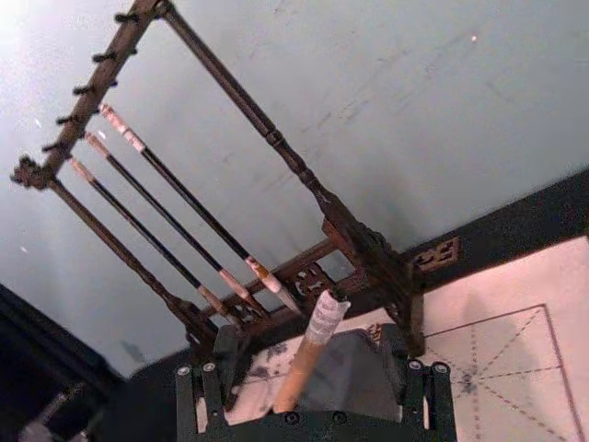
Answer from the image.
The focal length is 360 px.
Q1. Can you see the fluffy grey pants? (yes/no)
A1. no

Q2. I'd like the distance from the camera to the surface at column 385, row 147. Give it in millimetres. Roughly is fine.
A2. 375 millimeters

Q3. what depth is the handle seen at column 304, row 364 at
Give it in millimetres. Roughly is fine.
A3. 203 millimeters

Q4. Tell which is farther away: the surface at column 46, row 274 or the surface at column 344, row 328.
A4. the surface at column 46, row 274

